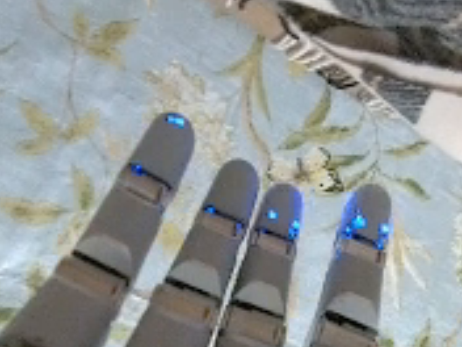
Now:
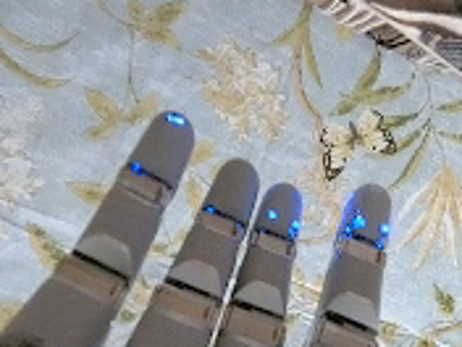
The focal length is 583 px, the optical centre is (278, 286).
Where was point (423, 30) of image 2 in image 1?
[365, 69]
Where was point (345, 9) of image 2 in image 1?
[296, 45]
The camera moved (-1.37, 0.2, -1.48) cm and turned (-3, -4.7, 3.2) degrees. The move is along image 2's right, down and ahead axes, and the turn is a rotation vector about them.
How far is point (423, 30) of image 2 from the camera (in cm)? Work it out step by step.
In image 1: (365, 69)
Lens distortion: small, but non-square pixels can throw off triangulation
Depth ~ 31.6 cm
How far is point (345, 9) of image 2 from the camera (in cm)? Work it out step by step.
In image 1: (296, 45)
Lens distortion: small, but non-square pixels can throw off triangulation
Depth ~ 52.2 cm
